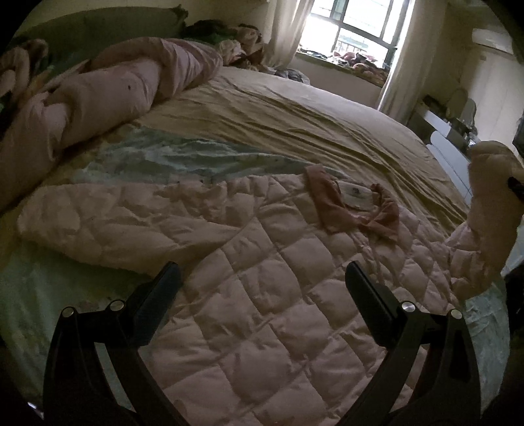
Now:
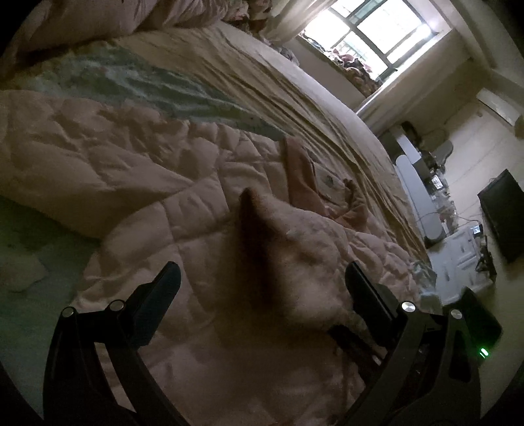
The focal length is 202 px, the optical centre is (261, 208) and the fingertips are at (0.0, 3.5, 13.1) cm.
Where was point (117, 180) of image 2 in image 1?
[185, 240]
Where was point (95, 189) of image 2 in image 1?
[172, 249]
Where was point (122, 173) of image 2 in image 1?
[188, 235]
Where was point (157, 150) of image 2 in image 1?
[208, 212]
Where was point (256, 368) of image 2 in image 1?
[303, 353]
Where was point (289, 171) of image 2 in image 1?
[315, 197]
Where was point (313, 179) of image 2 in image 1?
[338, 197]
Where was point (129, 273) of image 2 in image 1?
[206, 298]
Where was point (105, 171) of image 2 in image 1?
[175, 236]
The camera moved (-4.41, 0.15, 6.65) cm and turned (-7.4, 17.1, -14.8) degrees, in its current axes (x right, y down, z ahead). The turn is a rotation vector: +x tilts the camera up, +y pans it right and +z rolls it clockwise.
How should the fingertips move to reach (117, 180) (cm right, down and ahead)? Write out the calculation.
In image 1: (185, 240)
Lens distortion: too large to triangulate
Estimated depth ≈ 14.0 cm
Right of the camera ≈ -12.5 cm
Down from the camera ≈ -2.4 cm
Offset = (right, down, depth) - fingertips = (-12.5, -2.4, 14.0) - (0.0, 3.5, 13.1) = (-12.5, -5.9, 0.9) cm
Between the fingers? no
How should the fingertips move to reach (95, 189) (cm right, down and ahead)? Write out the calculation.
In image 1: (172, 249)
Lens distortion: too large to triangulate
Estimated depth ≈ 12.3 cm
Right of the camera ≈ -13.6 cm
Down from the camera ≈ -1.5 cm
Offset = (right, down, depth) - fingertips = (-13.6, -1.5, 12.3) - (0.0, 3.5, 13.1) = (-13.6, -5.0, -0.8) cm
Between the fingers? no
